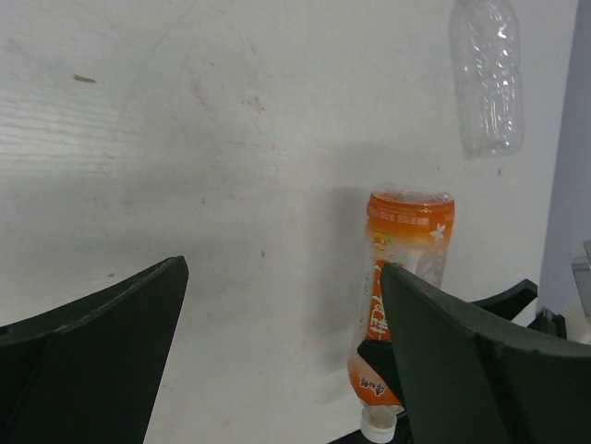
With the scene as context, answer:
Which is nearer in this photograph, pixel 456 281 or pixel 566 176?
pixel 456 281

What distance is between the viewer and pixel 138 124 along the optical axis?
25.3cm

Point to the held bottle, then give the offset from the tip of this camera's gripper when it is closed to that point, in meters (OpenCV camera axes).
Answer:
[409,239], offset (0.087, -0.008, 0.108)

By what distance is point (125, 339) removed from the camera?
10.0cm

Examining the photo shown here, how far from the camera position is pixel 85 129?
0.24 metres

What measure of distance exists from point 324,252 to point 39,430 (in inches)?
11.88

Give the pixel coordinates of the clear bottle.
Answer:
(488, 79)

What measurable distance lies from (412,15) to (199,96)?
0.26 metres

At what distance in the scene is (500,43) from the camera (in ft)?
1.58

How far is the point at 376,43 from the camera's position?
36.2 centimetres

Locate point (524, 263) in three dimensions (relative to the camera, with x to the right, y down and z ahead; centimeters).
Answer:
(38.4, 6.1, 59.9)

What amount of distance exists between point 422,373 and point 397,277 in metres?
0.04

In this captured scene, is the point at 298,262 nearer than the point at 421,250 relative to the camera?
No

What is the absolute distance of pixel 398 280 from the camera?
0.410 ft

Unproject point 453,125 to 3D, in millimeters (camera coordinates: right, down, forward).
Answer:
(199, -125, 449)

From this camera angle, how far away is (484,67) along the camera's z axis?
1.533ft

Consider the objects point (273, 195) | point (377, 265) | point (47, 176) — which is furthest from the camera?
point (273, 195)

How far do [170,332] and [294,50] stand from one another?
26.5 centimetres

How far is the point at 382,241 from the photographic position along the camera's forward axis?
0.875 ft
